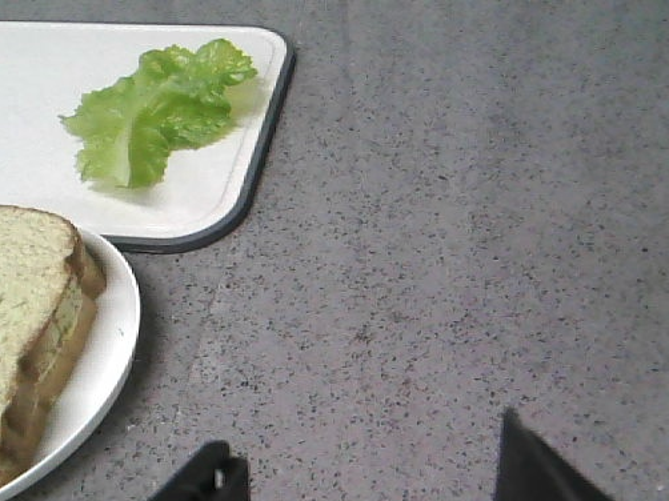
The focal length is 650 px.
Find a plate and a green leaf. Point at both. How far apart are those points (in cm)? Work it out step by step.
Plate: pixel (100, 372), depth ≈ 32.1 cm
Green leaf: pixel (168, 107), depth ≈ 43.7 cm
Offset in the image plane ≈ 16.4 cm
Depth offset = 43.7 - 32.1 = 11.6 cm
Straight-line distance = √(offset in the image plane² + depth offset²) = √(16.4² + 11.6²) = 20.1 cm
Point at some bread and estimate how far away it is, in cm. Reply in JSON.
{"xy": [17, 279], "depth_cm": 31.9}
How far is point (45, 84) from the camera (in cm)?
49.0
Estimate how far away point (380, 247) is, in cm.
37.9
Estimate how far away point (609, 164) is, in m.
0.416
